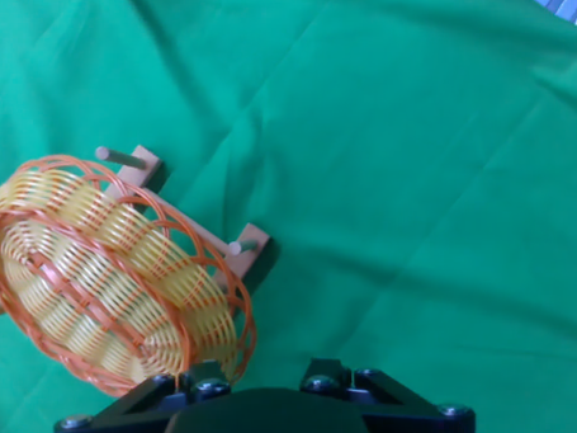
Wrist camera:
Query: Determine the distance from pixel (291, 271) to pixel (463, 215). Measure in m.
Result: 0.147m
Query: How far is pixel (294, 163) from me, looking through this camera in m?
Result: 0.475m
Query: Depth to pixel (291, 271), please. Measure in m.
Result: 0.475m
Query: Please tell me the depth of pixel (408, 187) as seen from the camera. Measure in m.
Result: 0.470m
